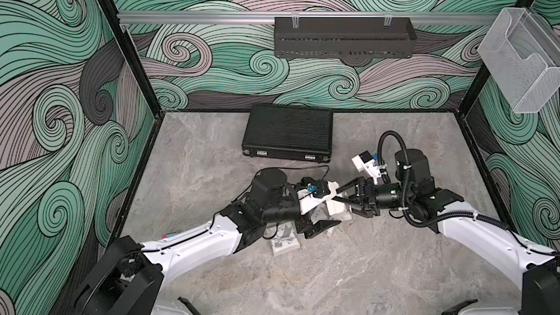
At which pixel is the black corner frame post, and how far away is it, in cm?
(154, 107), 123.7 cm
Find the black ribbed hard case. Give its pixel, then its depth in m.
(314, 126), 1.150 m
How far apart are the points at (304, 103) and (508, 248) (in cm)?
89.1
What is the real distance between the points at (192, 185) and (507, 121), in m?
1.03
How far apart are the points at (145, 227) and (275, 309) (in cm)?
44.2
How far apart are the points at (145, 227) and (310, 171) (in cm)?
52.4
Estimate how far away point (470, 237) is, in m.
0.54
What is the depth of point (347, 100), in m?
1.25
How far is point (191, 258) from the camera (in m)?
0.51
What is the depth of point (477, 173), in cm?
105.8
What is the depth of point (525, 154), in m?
0.95
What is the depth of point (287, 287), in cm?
82.9
